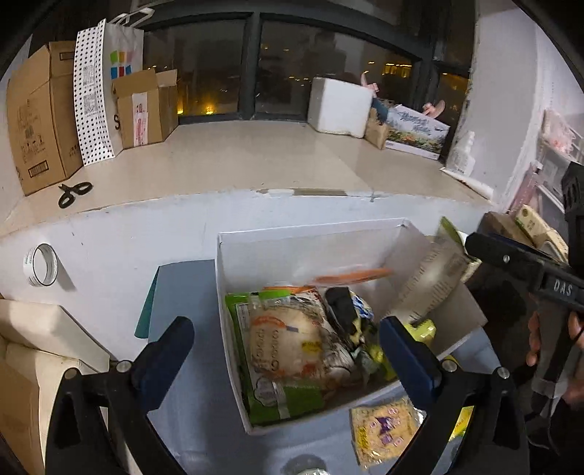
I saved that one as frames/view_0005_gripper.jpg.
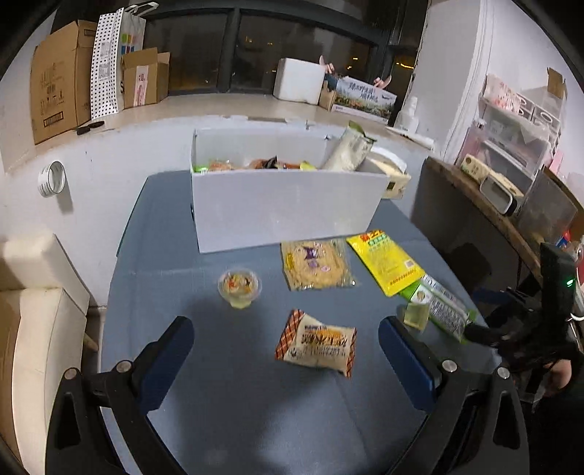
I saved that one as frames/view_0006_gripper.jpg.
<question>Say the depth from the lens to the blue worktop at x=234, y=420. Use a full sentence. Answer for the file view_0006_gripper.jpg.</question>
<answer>The estimated depth of the blue worktop at x=234, y=420 from the camera is 15.7 centimetres.</answer>
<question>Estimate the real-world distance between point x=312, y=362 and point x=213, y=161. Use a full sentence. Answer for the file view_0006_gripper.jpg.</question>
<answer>The estimated distance from point x=213, y=161 to point x=312, y=362 is 38.1 centimetres.</answer>
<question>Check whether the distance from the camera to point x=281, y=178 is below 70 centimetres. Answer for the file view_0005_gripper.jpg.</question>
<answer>yes</answer>
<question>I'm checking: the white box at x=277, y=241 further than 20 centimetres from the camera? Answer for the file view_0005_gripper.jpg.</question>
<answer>yes</answer>
